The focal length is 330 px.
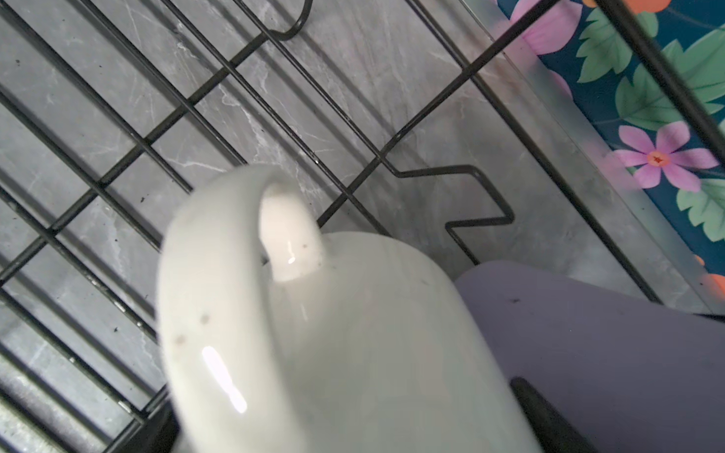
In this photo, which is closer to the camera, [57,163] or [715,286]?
[57,163]

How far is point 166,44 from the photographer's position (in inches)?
6.42

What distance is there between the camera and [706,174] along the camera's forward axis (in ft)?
0.76

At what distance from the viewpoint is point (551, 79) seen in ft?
0.80

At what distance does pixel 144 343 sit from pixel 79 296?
3.6 centimetres

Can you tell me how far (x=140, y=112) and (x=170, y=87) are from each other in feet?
0.06

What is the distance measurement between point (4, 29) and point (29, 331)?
0.432ft

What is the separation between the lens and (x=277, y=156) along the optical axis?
0.583ft

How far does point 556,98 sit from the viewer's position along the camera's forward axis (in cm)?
24.3

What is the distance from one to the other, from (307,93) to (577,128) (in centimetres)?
20.2

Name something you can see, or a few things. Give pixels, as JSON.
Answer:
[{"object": "lilac tumbler", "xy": [652, 383]}, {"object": "white mug", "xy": [344, 357]}]

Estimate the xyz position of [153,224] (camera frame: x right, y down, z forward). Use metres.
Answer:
(-0.105, -0.001, 0.163)

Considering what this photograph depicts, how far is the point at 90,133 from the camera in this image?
0.508 ft

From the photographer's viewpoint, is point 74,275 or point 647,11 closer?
point 74,275

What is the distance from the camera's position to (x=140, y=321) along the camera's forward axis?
161 mm

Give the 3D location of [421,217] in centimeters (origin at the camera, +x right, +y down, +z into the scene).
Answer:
(3.5, -0.5, 20.0)

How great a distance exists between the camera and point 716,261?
10.75 inches

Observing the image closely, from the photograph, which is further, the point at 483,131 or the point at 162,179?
the point at 483,131
